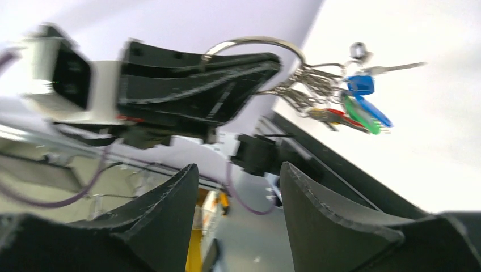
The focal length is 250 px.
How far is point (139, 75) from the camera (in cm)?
20.2
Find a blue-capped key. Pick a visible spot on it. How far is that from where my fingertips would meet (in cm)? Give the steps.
Where the fingertips would meet: pixel (238, 167), depth ≈ 14.9 cm
Blue-capped key: pixel (363, 90), depth ≈ 21.0 cm
Ahead = object depth − fingertip depth = 21.0 − 14.9 = 6.1 cm
Right of the fingertips ≈ 10.7 cm
Down from the fingertips ≈ -5.9 cm
Distance = √(ahead² + right² + down²) = √(6.1² + 10.7² + (-5.9)²) = 13.7 cm
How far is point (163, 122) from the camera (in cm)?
20.7
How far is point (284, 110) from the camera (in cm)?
70.8
